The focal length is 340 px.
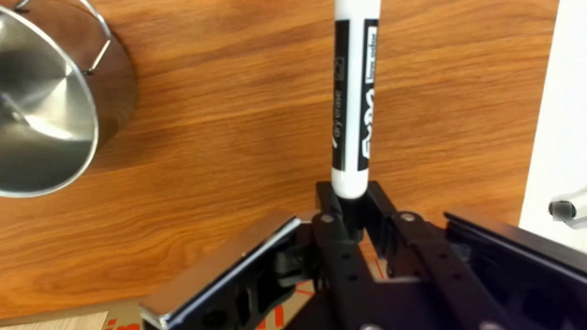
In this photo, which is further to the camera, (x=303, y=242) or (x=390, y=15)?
(x=390, y=15)

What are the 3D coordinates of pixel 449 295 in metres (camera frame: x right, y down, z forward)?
(0.039, 0.032, 0.083)

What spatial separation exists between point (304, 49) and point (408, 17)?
69 millimetres

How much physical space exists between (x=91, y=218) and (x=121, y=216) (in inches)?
0.95

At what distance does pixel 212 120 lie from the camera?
0.24 m

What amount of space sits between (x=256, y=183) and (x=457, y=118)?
156mm

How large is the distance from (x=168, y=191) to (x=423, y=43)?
0.21m

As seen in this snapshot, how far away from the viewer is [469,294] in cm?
8.2

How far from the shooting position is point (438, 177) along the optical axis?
0.868 ft

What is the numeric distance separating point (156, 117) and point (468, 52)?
216mm

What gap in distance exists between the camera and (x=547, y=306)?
99 millimetres

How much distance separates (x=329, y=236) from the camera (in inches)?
4.58

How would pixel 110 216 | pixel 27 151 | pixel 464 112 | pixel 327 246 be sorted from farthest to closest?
pixel 110 216, pixel 464 112, pixel 27 151, pixel 327 246

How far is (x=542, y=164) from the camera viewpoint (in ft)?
0.90

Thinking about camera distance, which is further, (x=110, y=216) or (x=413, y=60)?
(x=110, y=216)

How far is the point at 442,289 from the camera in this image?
0.09 m

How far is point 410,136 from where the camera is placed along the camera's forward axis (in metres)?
0.25

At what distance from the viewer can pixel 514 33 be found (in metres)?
0.22

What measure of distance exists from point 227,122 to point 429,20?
149 mm

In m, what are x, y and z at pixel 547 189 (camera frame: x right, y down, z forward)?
(0.215, 0.019, 0.284)

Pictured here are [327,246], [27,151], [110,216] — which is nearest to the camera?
[327,246]

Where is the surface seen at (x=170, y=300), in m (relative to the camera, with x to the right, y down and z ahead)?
(-0.032, 0.035, 0.088)

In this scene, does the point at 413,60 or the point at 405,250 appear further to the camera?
the point at 413,60
